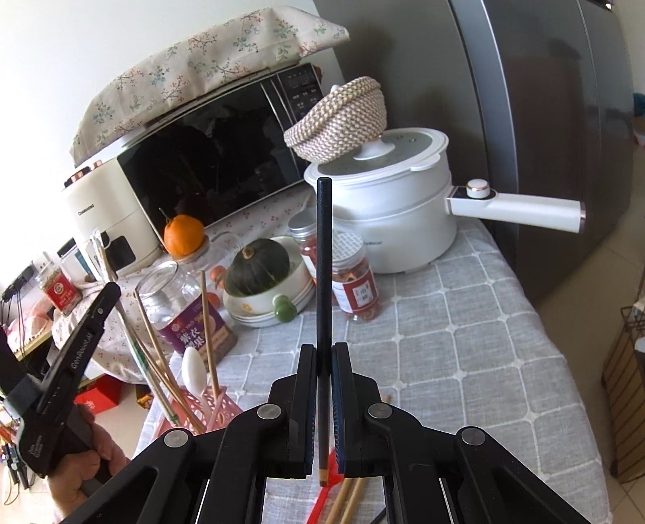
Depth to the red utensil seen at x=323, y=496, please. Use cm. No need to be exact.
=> 24 centimetres
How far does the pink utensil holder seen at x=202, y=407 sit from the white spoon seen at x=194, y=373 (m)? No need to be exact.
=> 0.07 metres
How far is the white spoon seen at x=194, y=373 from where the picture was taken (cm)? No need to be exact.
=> 27 centimetres
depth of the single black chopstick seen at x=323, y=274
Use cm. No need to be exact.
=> 12 centimetres
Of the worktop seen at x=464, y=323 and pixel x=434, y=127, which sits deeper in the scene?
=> pixel x=434, y=127
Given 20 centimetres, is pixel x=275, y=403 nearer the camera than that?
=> yep
